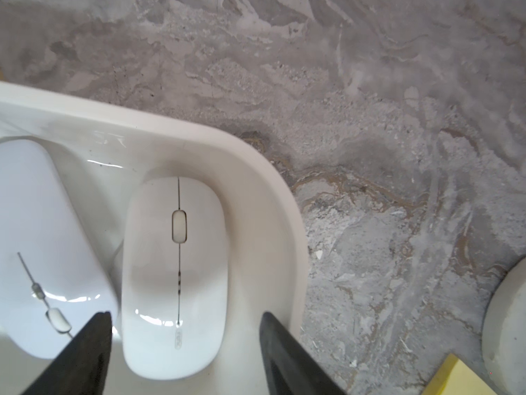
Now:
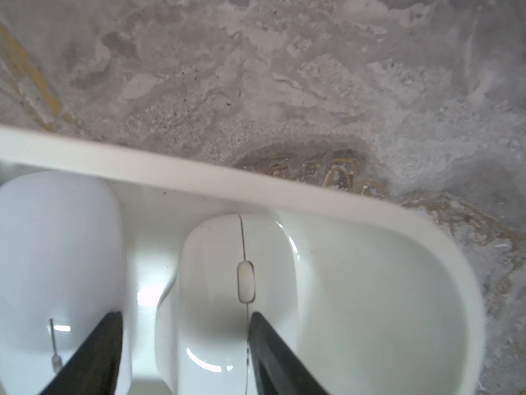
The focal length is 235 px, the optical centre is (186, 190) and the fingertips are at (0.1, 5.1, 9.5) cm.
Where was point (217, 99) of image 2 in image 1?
[143, 91]
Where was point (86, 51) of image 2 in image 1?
[37, 55]
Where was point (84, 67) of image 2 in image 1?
[36, 67]
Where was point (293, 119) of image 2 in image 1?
[205, 107]
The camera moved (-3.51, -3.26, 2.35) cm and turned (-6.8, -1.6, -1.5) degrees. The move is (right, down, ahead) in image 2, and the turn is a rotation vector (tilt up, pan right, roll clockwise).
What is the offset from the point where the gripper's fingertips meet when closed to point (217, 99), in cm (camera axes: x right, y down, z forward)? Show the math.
In image 1: (143, 91)
Lens distortion: small
Corrected for the turn = (143, 91) rotated by (6.8, 1.6, 1.5) degrees = (150, 56)
Parallax in x = 150 − 217 = -67 px
Pixels from centre = 150 − 186 = -36 px
Depth = (focal length × move right − pixels from centre × move ahead) ÷ parallax = (235 × (-3.51) − (-36) × 2.35) ÷ (-67) = (-824.85 − (-84.6)) ÷ (-67) = -740.25 ÷ (-67) = 11.0 cm
Right of the camera ≈ 1.5 cm
Down from the camera ≈ -4.0 cm
From the fingertips = (right, down, depth) − fingertips = (1.5, -4.0, 11.0) − (0.1, 5.1, 9.5) = (1.4, -9.1, 1.5) cm
Between the fingers? no
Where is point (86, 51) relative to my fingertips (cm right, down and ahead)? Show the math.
In image 1: (37, 55)
Lens distortion: small
Corrected for the turn = (37, 55) rotated by (6.8, 1.6, 1.5) degrees = (39, 14)
Parallax in x = 39 − 86 = -47 px
Pixels from centre = 39 − 186 = -147 px
Depth = (focal length × move right − pixels from centre × move ahead) ÷ parallax = (235 × (-3.51) − (-147) × 2.35) ÷ (-47) = (-824.85 − (-345.45)) ÷ (-47) = -479.4 ÷ (-47) = 10.2 cm
Right of the camera ≈ -4.3 cm
Down from the camera ≈ -5.7 cm
From the fingertips = (right, down, depth) − fingertips = (-4.3, -5.7, 10.2) − (0.1, 5.1, 9.5) = (-4.4, -10.8, 0.7) cm
Between the fingers? no
